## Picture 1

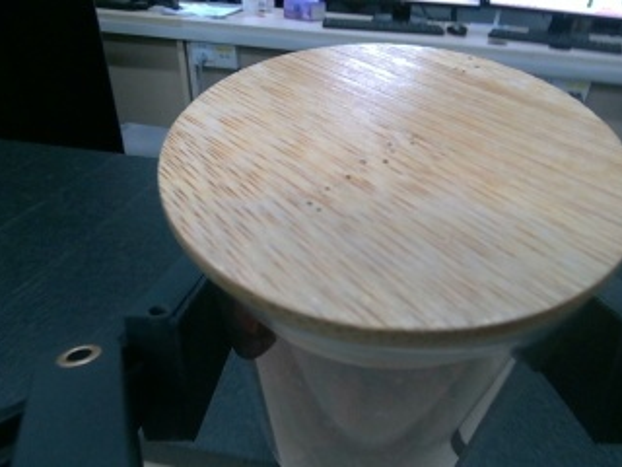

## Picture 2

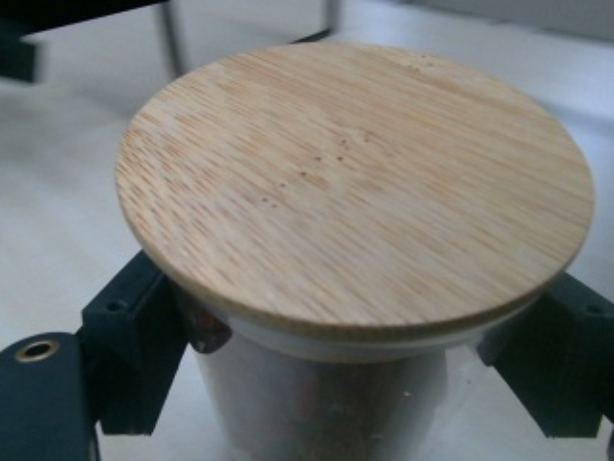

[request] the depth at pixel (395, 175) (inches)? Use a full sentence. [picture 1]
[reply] Looking through the camera, pixel (395, 175) is about 2.6 inches away.
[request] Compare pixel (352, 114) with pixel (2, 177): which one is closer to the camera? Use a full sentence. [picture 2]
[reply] In the comparison between pixel (352, 114) and pixel (2, 177), the closer to the camera is pixel (352, 114).
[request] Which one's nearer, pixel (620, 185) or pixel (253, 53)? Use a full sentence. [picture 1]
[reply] Weighing pixel (620, 185) against pixel (253, 53) for camera distance, the nearer is pixel (620, 185).
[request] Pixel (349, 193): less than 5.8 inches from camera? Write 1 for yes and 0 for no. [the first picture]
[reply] 1
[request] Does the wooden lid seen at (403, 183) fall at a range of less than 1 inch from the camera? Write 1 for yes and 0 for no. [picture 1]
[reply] 0
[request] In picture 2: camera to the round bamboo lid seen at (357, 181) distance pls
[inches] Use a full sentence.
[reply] By my estimate, the round bamboo lid seen at (357, 181) is 2.6 inches from the camera.
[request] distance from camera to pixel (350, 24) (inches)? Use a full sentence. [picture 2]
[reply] Seen from the camera, pixel (350, 24) lies at a depth of 23.1 inches.
